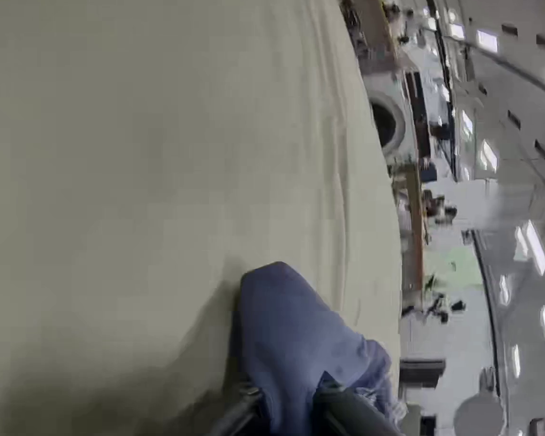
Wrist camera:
range to pixel (x=502, y=207): 5.2 metres.
lens-to-pixel (x=475, y=222) distance: 5.2 metres.
viewer distance to pixel (x=377, y=26): 1.2 metres.
est. distance pixel (x=475, y=222) to pixel (x=400, y=58): 5.7 metres.
